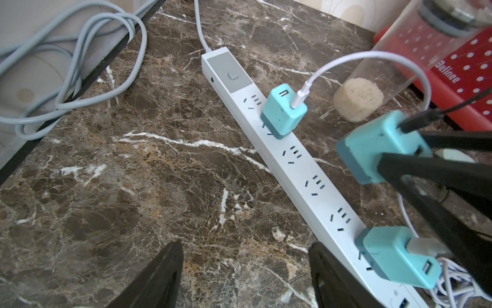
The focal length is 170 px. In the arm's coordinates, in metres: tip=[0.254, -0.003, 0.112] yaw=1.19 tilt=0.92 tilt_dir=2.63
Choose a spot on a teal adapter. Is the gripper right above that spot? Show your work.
Teal adapter: at (381, 243)
Spot straight below the gripper: (228, 246)
Error right in the image ≈ 0.129 m
Error up in the image ≈ 0.002 m
Image right, in the arm's axes = (cos(yaw), sin(yaw)) = (cos(1.19), sin(1.19)) = (0.372, 0.928)
Image up, in the arm's axes = (-sin(yaw), cos(yaw)) = (-0.928, 0.372)
Move = error right × image right + error up × image up = 0.129 × (0.372, 0.928) + 0.002 × (-0.928, 0.372) = (0.046, 0.120) m
Goal = tip + move = (0.254, -0.003) + (0.046, 0.120) = (0.300, 0.117) m
Length of the move = √(0.046² + 0.120²) = 0.129 m
Lined up (within 0.02 m)? 0.129 ≥ 0.02, so no
